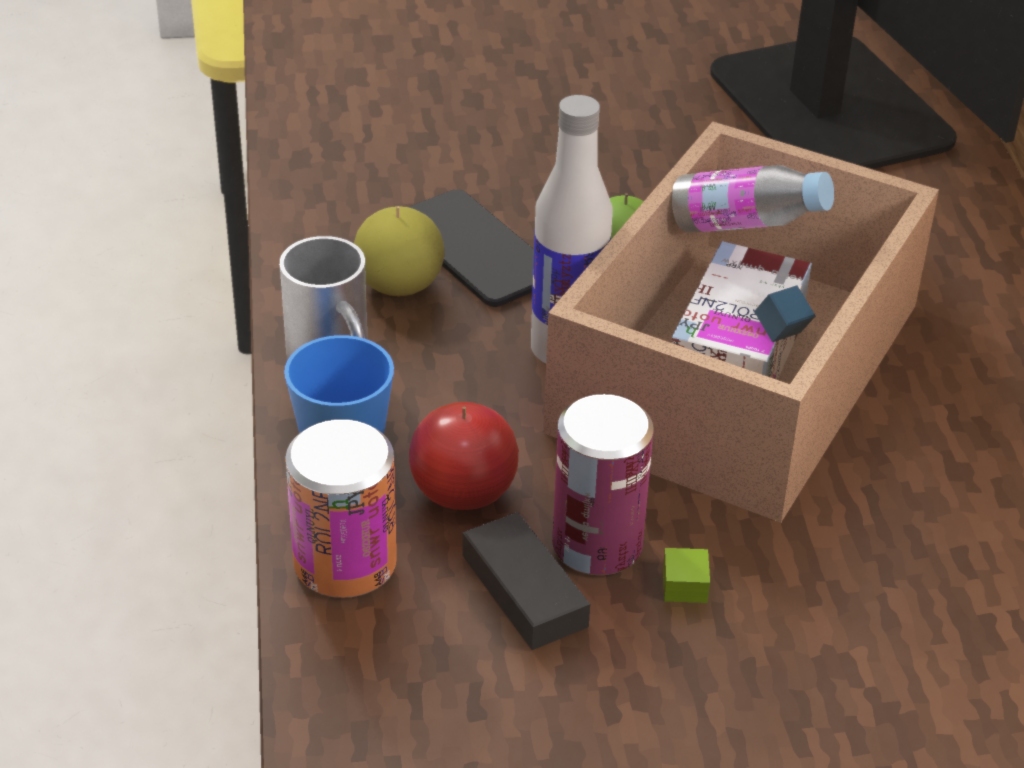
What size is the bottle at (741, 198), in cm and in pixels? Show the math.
Physical size: about 13.0 cm
Edges: (672, 205), (833, 190)
Size in pixels = sqrt((833 - 672)^2 + (205 - 190)^2) = 162 px
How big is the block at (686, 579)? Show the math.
Physical size: about 3.7 cm
Edges: (686, 549), (686, 601)
Size in pixels = 601 - 549 = 52 px
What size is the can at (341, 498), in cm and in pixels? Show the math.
Physical size: about 12.6 cm
Edges: (338, 420), (345, 597)
Size in pixels = sqrt((345 - 338)^2 + (597 - 420)^2) = 177 px
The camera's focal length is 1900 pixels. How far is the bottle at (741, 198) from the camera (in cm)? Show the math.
Depth = focal length * physical size / size in pixels = 1900 * 13.0 / 162 = 152.5 cm
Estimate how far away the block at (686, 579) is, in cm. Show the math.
Depth = focal length * physical size / size in pixels = 1900 * 3.7 / 52 = 135.2 cm
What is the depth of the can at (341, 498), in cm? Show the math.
Depth = focal length * physical size / size in pixels = 1900 * 12.6 / 177 = 135.3 cm
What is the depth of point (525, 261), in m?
1.638
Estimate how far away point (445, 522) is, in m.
1.406
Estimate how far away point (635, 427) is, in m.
1.307
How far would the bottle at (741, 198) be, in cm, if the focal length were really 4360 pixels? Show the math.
Depth = focal length * physical size / size in pixels = 4360 * 13.0 / 162 = 349.9 cm
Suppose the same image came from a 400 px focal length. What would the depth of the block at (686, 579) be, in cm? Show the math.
Depth = focal length * physical size / size in pixels = 400 * 3.7 / 52 = 28.5 cm
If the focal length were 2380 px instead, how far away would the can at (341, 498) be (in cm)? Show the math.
Depth = focal length * physical size / size in pixels = 2380 * 12.6 / 177 = 169.4 cm
